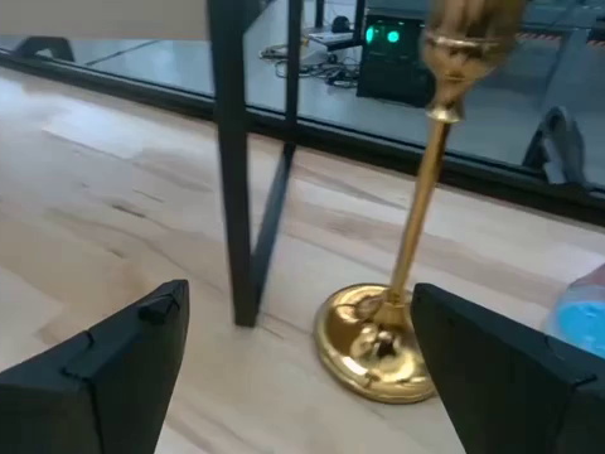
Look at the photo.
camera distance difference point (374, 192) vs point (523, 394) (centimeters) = 24
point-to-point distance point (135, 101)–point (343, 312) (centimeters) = 34
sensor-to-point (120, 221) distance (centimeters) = 27
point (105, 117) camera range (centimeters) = 39
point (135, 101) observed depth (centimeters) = 43
